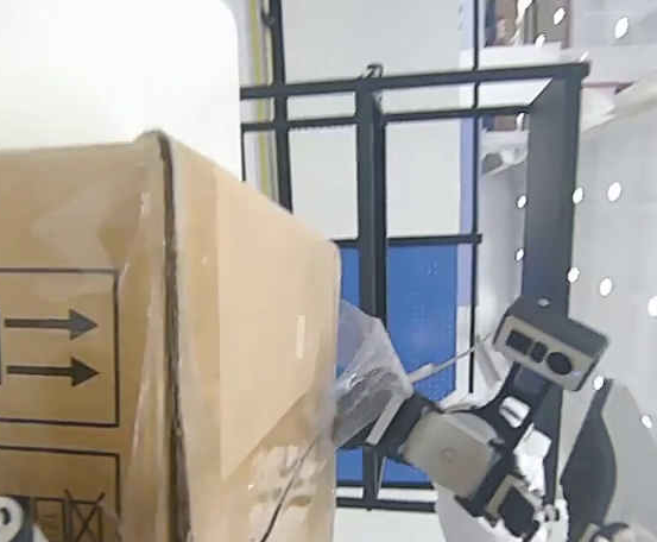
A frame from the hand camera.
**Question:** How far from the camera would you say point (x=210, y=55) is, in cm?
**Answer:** 63.1 cm

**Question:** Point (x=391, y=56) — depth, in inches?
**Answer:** 119.7 in

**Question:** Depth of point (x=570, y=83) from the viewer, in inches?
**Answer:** 37.8 in

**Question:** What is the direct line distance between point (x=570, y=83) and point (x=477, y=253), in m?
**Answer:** 2.164 m

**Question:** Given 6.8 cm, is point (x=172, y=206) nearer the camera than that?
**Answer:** no

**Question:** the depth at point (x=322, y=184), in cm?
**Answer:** 318.7 cm

